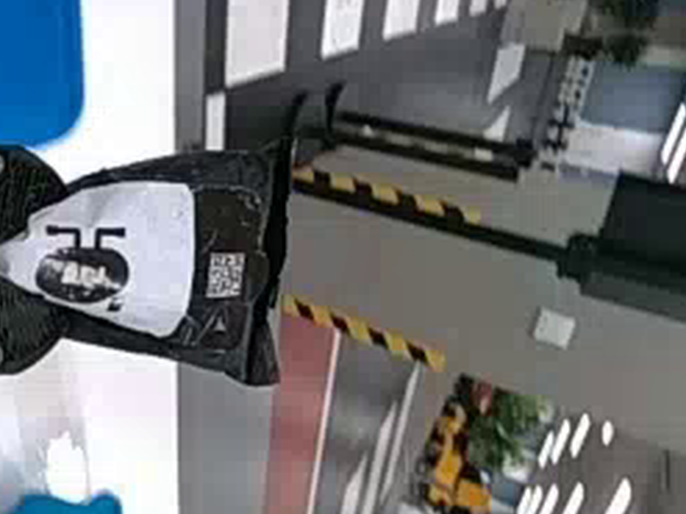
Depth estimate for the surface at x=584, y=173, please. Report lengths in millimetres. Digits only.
11089
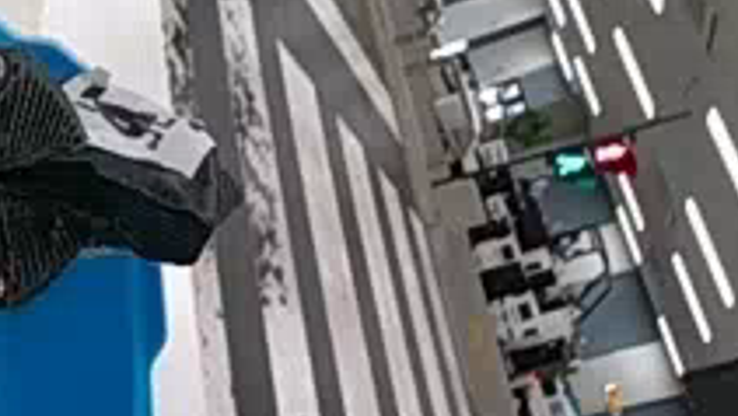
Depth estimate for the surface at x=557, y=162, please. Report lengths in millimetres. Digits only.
7085
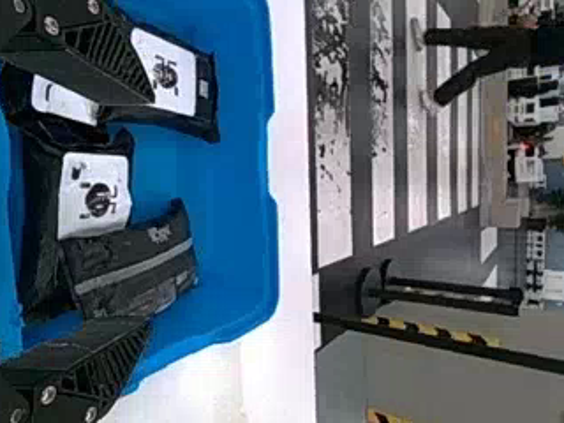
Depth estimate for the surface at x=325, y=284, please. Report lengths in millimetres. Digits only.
2135
